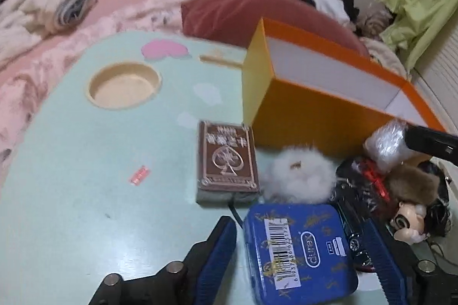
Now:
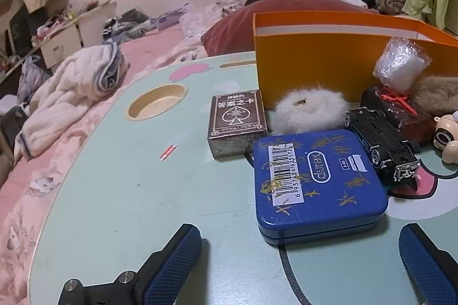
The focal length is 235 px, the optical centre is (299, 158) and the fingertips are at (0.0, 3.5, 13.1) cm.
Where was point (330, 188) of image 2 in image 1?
[320, 273]
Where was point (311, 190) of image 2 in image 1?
[306, 275]
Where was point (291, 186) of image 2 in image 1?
[290, 270]
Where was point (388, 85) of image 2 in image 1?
[371, 160]
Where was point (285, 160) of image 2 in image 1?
[282, 240]
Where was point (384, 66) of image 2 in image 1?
[376, 146]
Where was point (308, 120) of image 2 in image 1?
[302, 193]
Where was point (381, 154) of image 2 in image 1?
[359, 244]
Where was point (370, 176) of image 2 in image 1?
[348, 260]
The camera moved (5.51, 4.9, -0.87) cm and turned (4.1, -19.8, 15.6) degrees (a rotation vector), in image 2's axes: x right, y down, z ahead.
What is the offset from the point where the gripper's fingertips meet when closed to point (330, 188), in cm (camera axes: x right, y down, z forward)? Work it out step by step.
Same point in image 1: (320, 273)
Lens distortion: large, but it has little effect on this depth
Without the rotation = (320, 273) rotated by (-4.1, 19.8, -15.6) degrees = (450, 287)
Parallax in x = 450 − 330 = 120 px
Pixels from centre = 450 − 299 = 151 px
Depth = (focal length × move right − pixels from centre × move ahead) ÷ parallax = (235 × 5.51 − 151 × (-0.87)) ÷ 120 = (1294.85 − (-131.37)) ÷ 120 = 1426.22 ÷ 120 = 11.9 cm
Right of the camera = (x − centre x) × depth ÷ focal length = (330 − 299) × 11.9 ÷ 235 = 1.6 cm
Down from the camera = (y − centre y) × depth ÷ focal length = (188 − 158) × 11.9 ÷ 235 = 1.5 cm
Offset = (right, down, depth) − fingertips = (1.6, 1.5, 11.9) − (0.0, 3.5, 13.1) = (1.6, -2.0, -1.2) cm
Between the fingers? no
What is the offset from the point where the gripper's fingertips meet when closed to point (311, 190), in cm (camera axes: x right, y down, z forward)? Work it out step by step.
Same point in image 1: (306, 275)
Lens distortion: large, but it has little effect on this depth
Without the rotation = (306, 275) rotated by (-4.1, 19.8, -15.6) degrees = (433, 291)
Parallax in x = 433 − 311 = 122 px
Pixels from centre = 433 − 299 = 134 px
Depth = (focal length × move right − pixels from centre × move ahead) ÷ parallax = (235 × 5.51 − 134 × (-0.87)) ÷ 122 = (1294.85 − (-116.58)) ÷ 122 = 1411.43 ÷ 122 = 11.6 cm
Right of the camera = (x − centre x) × depth ÷ focal length = (311 − 299) × 11.6 ÷ 235 = 0.6 cm
Down from the camera = (y − centre y) × depth ÷ focal length = (190 − 158) × 11.6 ÷ 235 = 1.6 cm
Offset = (right, down, depth) − fingertips = (0.6, 1.6, 11.6) − (0.0, 3.5, 13.1) = (0.6, -1.9, -1.5) cm
Between the fingers? no
